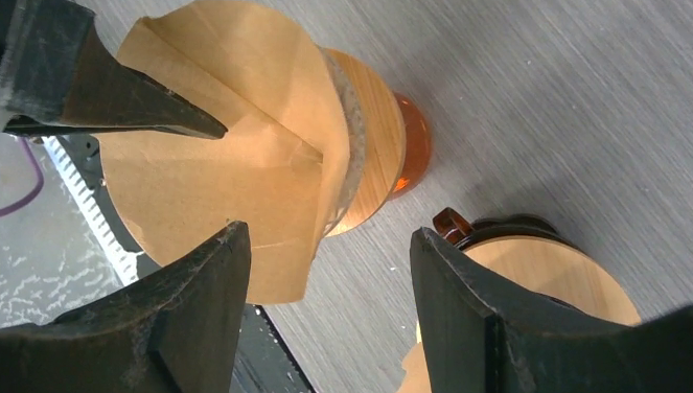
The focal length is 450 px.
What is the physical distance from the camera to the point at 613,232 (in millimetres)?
320

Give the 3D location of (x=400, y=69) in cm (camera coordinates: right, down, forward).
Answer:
(4.3, -10.1, 35.5)

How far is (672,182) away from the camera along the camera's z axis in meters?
0.30

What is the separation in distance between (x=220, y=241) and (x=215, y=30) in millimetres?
83

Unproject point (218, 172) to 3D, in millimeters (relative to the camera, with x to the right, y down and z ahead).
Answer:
(-54, -10, 192)

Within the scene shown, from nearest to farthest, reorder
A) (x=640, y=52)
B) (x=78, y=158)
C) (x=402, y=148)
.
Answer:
(x=402, y=148)
(x=640, y=52)
(x=78, y=158)

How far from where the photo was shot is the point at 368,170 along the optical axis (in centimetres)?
22.6

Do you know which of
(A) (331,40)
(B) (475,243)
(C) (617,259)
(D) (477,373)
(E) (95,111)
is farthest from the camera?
(A) (331,40)

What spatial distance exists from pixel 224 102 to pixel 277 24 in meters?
0.05

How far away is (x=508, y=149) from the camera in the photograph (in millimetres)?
336

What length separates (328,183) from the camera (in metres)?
0.16

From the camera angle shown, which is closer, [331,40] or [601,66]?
[601,66]

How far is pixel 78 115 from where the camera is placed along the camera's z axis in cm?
10.4

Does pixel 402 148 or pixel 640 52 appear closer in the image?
pixel 402 148

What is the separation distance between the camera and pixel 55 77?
0.09m

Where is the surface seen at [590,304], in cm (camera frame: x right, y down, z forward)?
(13.0, 5.7, 24.4)

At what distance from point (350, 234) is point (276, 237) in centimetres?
21.5

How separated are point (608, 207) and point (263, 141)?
0.25 metres

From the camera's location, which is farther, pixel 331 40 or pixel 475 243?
pixel 331 40

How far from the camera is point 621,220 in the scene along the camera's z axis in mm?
317

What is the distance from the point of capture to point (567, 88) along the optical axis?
0.32m

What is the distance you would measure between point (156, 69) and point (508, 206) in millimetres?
265

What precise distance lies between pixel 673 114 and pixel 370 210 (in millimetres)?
225
